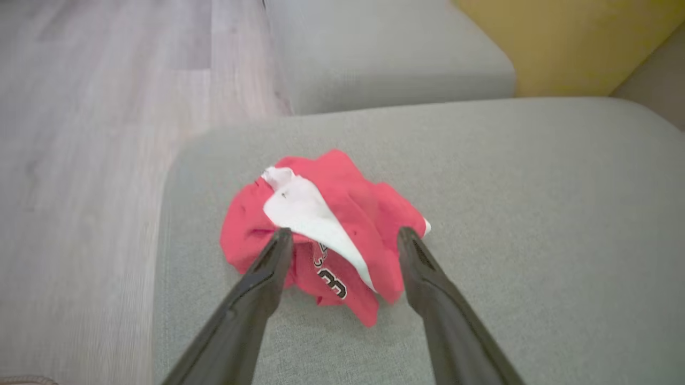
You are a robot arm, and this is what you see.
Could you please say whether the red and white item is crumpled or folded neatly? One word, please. Crumpled
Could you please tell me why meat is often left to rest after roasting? Resting lets the juices settle back through the meat, so it stays moister when it is carved.
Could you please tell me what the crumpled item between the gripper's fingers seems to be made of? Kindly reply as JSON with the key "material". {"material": "fabric"}
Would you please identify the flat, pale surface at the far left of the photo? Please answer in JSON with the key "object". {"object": "floor"}
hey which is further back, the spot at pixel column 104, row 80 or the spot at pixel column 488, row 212 The spot at pixel column 104, row 80.
